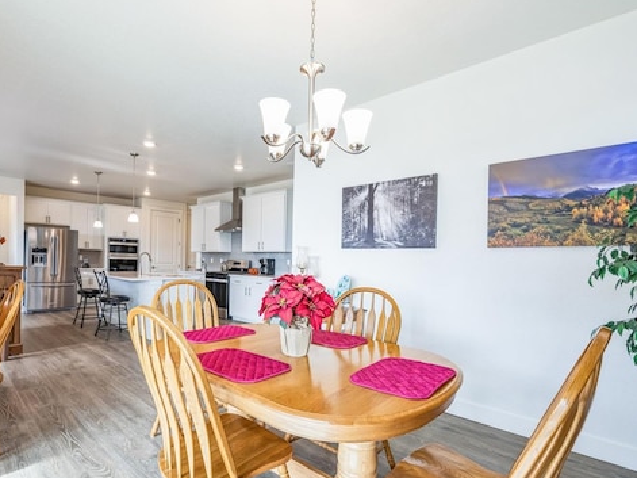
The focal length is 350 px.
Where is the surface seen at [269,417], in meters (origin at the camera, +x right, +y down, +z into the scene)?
(-0.15, 0.54, 1.01)

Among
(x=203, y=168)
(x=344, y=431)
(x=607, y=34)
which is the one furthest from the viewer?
(x=203, y=168)

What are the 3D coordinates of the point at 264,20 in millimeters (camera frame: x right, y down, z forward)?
(-342, -1295, 2139)

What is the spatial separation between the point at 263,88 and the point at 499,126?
1814 mm

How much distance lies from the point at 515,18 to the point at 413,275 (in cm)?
176

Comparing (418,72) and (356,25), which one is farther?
(418,72)

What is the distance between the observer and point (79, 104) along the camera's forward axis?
3090mm

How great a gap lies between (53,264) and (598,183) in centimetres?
779

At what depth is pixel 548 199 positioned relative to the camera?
2.44m

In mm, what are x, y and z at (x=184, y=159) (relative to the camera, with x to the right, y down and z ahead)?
(-1945, -1129, 4850)

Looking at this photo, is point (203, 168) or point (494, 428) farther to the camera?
point (203, 168)

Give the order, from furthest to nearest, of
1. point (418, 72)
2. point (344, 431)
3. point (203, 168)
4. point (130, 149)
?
1. point (203, 168)
2. point (130, 149)
3. point (418, 72)
4. point (344, 431)

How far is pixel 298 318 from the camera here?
148 centimetres

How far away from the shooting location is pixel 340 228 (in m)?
3.41

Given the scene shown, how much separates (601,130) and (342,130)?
1858mm

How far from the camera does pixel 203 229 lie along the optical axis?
282 inches

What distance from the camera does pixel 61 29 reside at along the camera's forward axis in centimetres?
207

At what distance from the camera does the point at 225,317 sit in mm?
6314

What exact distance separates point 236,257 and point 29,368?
434 centimetres

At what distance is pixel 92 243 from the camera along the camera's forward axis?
7144 mm

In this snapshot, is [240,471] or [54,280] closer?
[240,471]

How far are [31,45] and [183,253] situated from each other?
641cm

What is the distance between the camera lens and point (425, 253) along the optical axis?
288cm
